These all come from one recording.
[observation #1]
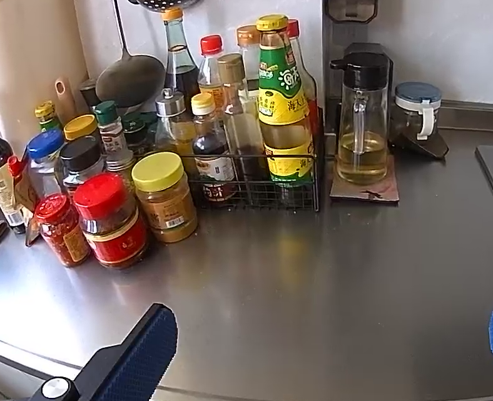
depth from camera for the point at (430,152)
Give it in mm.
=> 598
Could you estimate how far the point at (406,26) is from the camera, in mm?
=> 603
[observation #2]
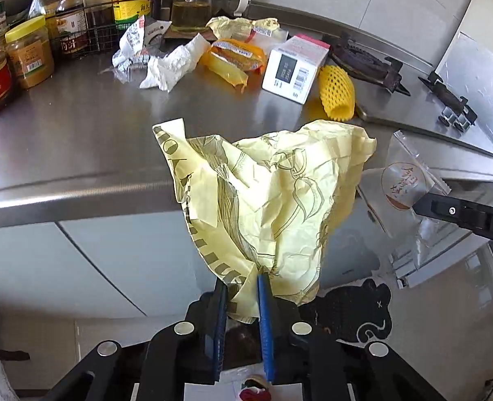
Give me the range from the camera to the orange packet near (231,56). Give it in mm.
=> 295
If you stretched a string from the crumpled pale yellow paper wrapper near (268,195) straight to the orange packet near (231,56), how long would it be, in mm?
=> 263
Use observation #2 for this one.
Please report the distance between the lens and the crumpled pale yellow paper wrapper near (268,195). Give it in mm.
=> 115
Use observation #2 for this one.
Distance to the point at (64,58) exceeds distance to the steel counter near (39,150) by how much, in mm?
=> 110
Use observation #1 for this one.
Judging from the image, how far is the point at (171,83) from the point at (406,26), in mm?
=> 425
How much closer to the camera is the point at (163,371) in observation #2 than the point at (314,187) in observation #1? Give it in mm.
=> 468
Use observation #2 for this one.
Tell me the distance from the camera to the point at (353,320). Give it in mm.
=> 930
